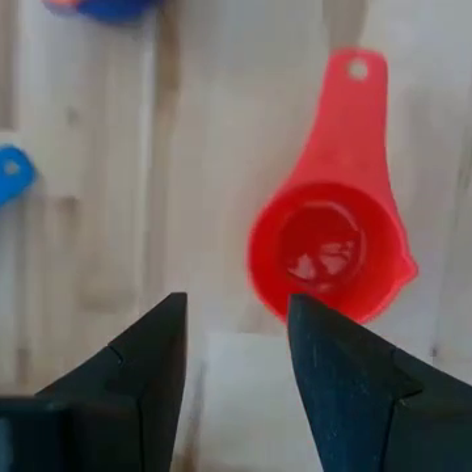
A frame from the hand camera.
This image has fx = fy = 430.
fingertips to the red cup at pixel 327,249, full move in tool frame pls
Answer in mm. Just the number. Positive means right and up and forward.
[59, -32, 128]
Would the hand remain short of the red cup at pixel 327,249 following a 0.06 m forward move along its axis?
yes
